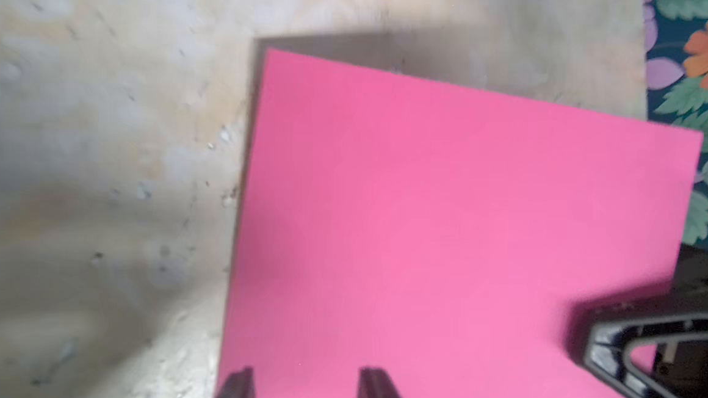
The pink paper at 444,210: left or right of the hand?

In this image, the pink paper at 444,210 sits on the gripper's right.

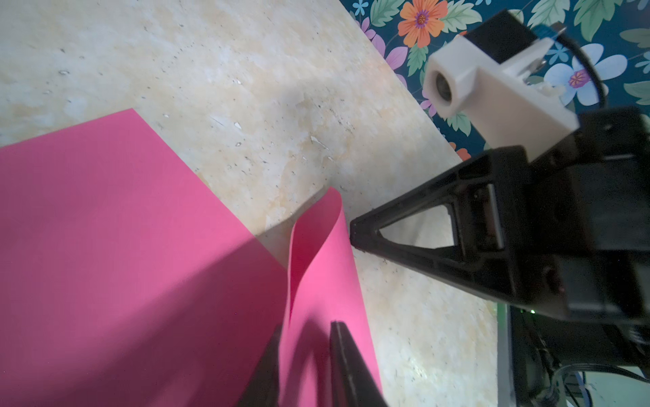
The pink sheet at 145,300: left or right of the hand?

In this image, the pink sheet at 145,300 sits on the gripper's left.

